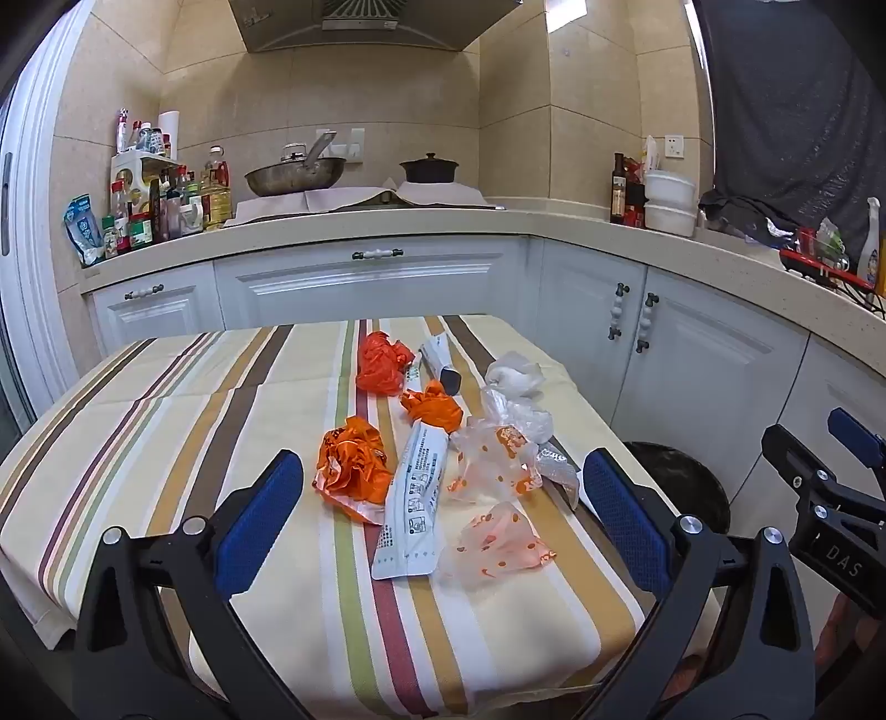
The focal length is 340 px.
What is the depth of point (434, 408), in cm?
27.0
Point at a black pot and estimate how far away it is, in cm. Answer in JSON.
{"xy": [429, 168], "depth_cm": 94.0}
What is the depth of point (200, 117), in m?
0.783
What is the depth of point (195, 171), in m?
0.874
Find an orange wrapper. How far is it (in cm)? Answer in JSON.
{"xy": [432, 406], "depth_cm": 27.2}
